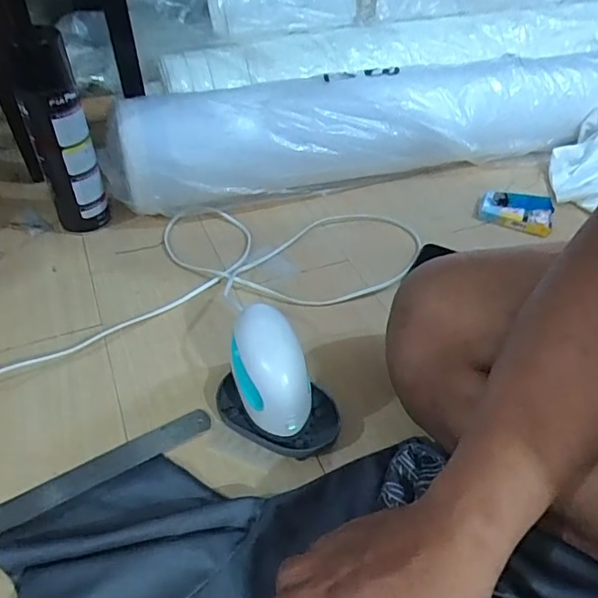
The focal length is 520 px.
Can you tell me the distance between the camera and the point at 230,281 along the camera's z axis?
602 millimetres

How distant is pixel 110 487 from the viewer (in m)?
0.433

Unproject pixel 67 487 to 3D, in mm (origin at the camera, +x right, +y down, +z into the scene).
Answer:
(-193, 158, 432)

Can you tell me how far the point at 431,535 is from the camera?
0.296 meters

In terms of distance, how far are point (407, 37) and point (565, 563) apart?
78.4cm

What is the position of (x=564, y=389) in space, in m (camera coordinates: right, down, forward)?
(0.163, 0.056, 0.318)

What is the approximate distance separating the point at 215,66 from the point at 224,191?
0.213 meters

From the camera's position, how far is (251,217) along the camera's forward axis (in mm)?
730

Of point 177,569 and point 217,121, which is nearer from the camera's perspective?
point 177,569

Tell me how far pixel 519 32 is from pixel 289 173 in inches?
20.61

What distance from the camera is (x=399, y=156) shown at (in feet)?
2.498

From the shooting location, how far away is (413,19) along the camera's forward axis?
86.1 cm

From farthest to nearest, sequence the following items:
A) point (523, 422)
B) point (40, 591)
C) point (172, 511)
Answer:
point (172, 511) → point (40, 591) → point (523, 422)

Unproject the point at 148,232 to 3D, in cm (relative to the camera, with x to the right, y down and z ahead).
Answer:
(-19.8, -8.7, 68.1)

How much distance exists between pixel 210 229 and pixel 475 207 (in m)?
0.376

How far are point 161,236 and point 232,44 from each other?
323mm

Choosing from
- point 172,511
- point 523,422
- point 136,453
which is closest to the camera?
point 523,422

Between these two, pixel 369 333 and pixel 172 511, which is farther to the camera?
pixel 369 333

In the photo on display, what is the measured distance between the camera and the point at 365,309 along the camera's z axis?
0.599 metres

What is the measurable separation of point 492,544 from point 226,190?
0.529 metres

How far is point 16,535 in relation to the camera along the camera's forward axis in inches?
15.56

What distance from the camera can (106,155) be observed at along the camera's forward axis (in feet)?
2.211

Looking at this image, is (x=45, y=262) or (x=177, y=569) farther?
(x=45, y=262)
